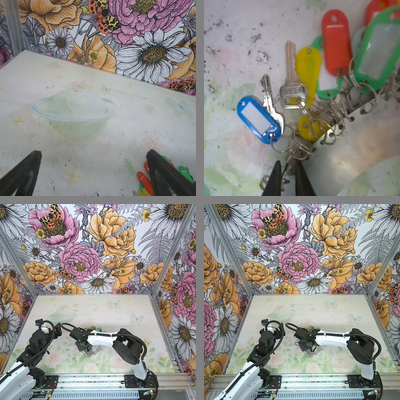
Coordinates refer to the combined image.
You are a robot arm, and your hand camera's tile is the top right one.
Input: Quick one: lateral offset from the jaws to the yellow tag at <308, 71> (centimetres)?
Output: 1.9 centimetres to the right.
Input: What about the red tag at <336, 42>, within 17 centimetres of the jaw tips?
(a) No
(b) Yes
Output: b
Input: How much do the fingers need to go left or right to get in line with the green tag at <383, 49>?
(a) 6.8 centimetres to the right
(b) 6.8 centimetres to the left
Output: a
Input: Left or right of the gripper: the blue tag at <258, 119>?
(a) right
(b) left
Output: b
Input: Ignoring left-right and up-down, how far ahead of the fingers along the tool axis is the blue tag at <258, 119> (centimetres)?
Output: 2.2 centimetres.
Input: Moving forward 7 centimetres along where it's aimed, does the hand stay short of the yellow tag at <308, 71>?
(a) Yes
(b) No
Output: b
